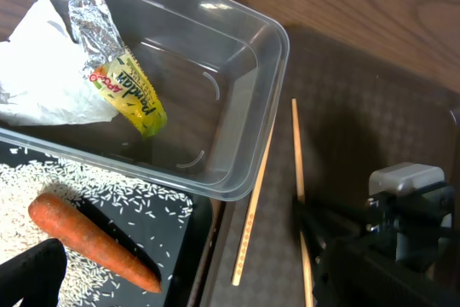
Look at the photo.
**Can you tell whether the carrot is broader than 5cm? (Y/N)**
N

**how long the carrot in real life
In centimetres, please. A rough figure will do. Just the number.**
13

